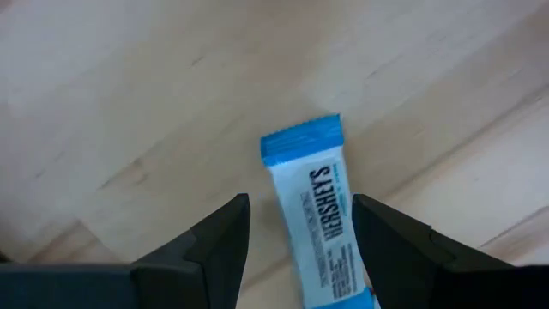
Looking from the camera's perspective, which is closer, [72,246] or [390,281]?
[390,281]

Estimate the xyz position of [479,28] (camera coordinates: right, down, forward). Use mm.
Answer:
(81, -51, 109)

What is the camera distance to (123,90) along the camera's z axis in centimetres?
10.3

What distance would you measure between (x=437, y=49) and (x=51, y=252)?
182 mm

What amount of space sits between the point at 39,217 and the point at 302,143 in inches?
4.41

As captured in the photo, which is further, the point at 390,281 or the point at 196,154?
the point at 196,154

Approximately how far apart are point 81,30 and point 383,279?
0.129m

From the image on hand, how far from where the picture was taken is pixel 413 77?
0.112 m

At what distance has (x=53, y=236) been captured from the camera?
116mm

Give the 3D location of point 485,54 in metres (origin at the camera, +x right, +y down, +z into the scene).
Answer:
(0.085, -0.042, 0.113)

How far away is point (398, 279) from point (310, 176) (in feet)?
0.155

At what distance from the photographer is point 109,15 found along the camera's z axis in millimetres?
96

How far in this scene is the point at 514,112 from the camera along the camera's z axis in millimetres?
121

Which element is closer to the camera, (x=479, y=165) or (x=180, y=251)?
(x=180, y=251)

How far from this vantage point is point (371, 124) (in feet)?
0.381

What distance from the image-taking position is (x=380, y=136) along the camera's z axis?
118mm

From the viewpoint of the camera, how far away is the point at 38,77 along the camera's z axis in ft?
0.325
